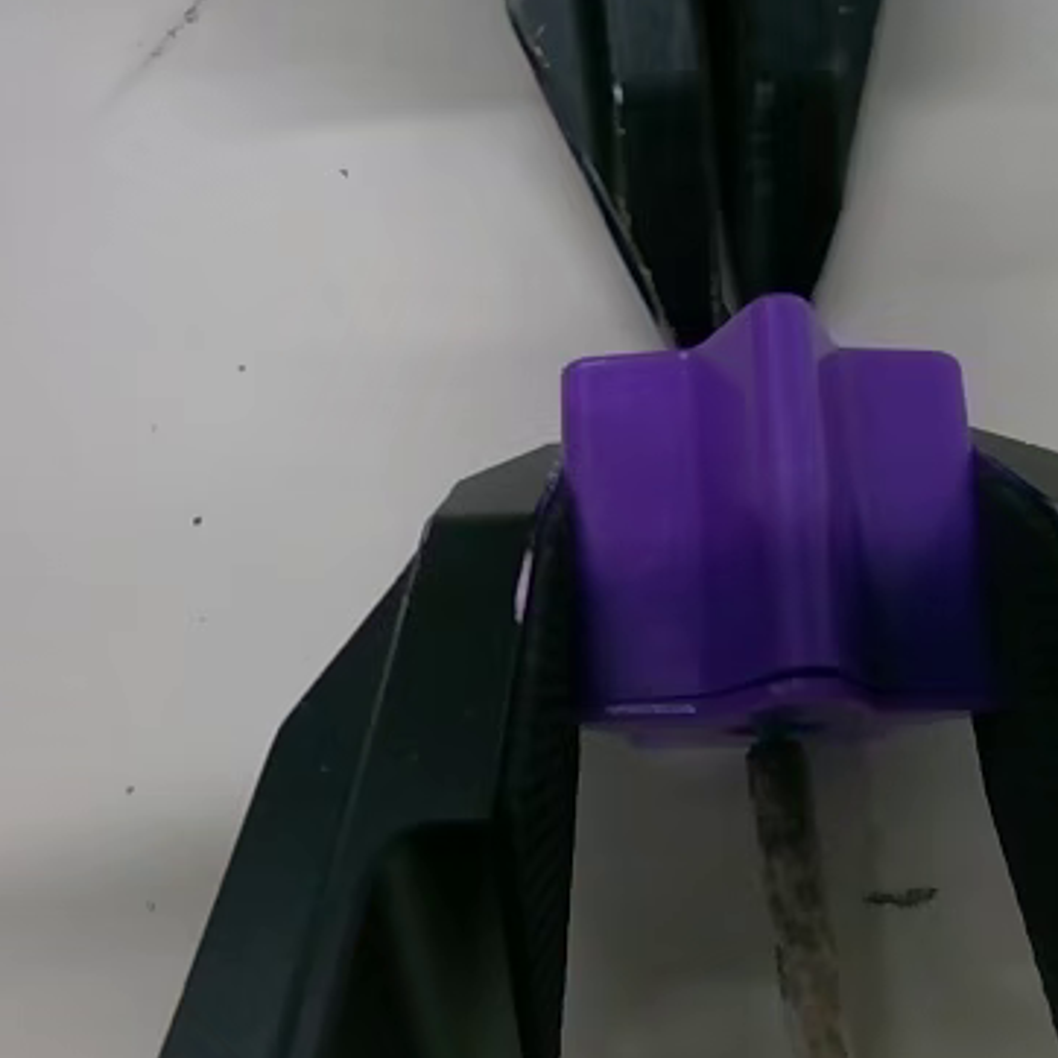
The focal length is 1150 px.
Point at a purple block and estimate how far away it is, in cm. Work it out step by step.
Pixel: (764, 477)
Endpoints: (575, 527), (971, 498)
Size in pixels = √((971 - 575)² + (527 - 498)²) = 397 px
Actual size ≈ 2.9 cm
Depth = focal length × actual size / size in pixels = 1150 × 2.9 / 397 = 8.4 cm
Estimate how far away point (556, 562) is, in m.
0.08
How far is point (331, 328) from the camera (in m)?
0.11
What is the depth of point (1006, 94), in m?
0.12
